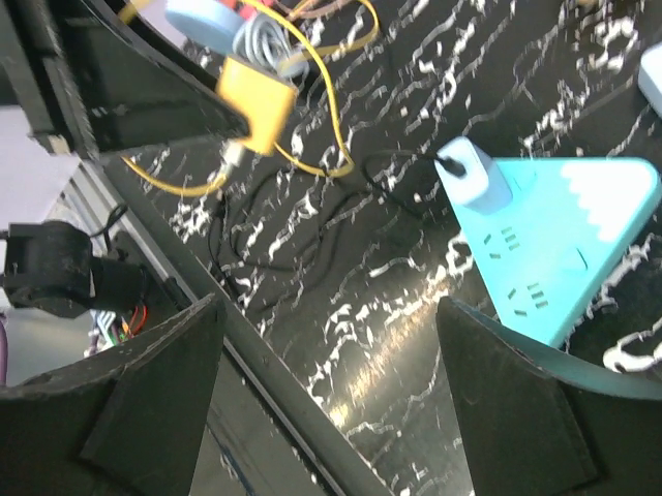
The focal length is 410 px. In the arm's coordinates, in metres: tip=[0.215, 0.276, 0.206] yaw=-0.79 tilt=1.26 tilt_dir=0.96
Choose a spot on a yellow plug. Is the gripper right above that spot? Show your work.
Yellow plug: pixel (256, 93)
Where the gripper would land: (459, 350)
Gap right in the image ≈ -0.054 m
Gap up in the image ≈ 0.128 m
Image right, in the arm's axes = (cos(yaw), sin(yaw)) = (cos(-0.79), sin(-0.79)) = (0.704, -0.710)
Image up, in the arm's axes = (-sin(yaw), cos(yaw)) = (0.710, 0.704)
Move = gap right × image right + gap up × image up = -0.054 × (0.704, -0.710) + 0.128 × (0.710, 0.704) = (0.053, 0.128) m
Goal = tip + move = (0.215, 0.276) + (0.053, 0.128) = (0.268, 0.404) m
Length of the move = √(0.053² + 0.128²) = 0.139 m
Lined up (within 0.02 m)? 0.139 ≥ 0.02, so no
